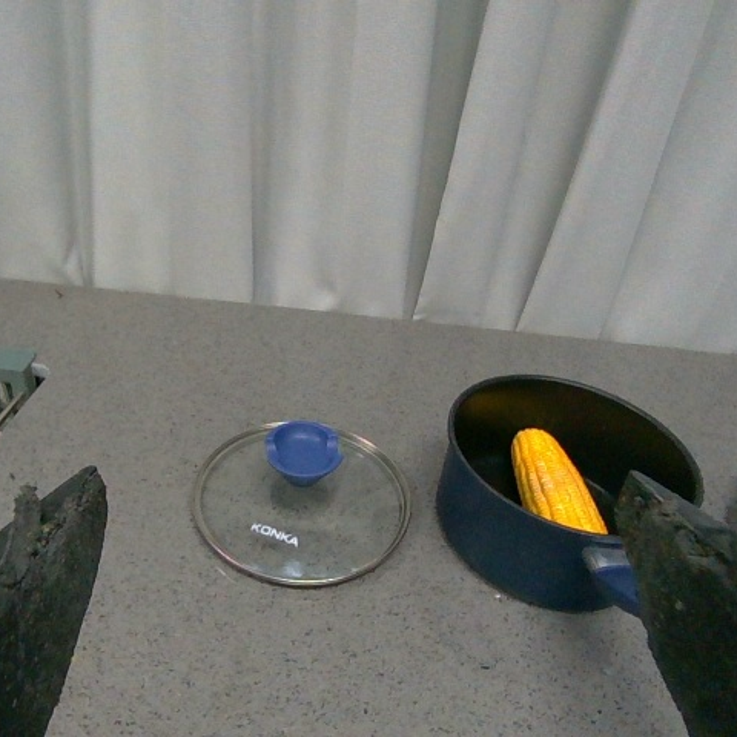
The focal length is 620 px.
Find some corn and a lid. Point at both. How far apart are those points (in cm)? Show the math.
Corn: pixel (555, 492), depth ~ 41.9 cm
Lid: pixel (298, 530), depth ~ 45.4 cm
Offset in the image plane ~ 17.9 cm
Depth offset = 45.4 - 41.9 = 3.5 cm
Total distance = sqrt(offset in the image plane**2 + depth offset**2) = sqrt(17.9**2 + 3.5**2) = 18.2 cm
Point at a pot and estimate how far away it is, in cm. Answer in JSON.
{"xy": [548, 564], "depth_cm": 38.1}
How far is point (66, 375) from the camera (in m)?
0.612
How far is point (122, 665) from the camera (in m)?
0.358
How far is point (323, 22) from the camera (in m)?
0.585
